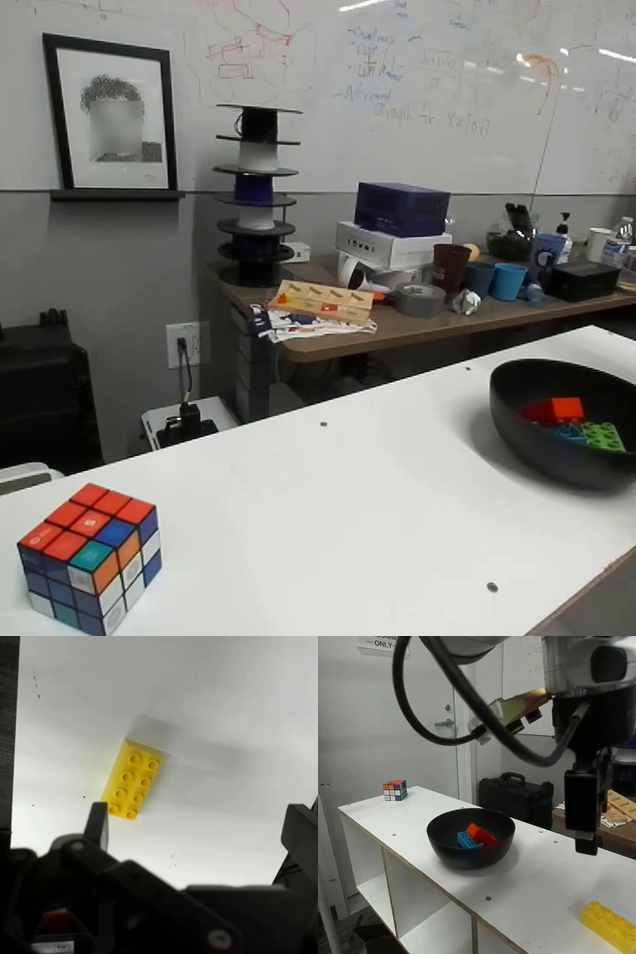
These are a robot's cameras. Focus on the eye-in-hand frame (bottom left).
(1) What's the distance to the yellow brick located at (132,781) from the camera position?
Solution: 26.9 centimetres
(2) How far is it from pixel (192,676) over to the yellow brick located at (132,781)?
Solution: 9.7 centimetres
(3) For this image, determine the depth of pixel (148,656).
Solution: 24.5 centimetres
(4) Pixel (147,785) or pixel (286,928), which one's closer?
Solution: pixel (286,928)
(5) Pixel (188,775) is it farther from camera than pixel (192,676)?
Solution: yes
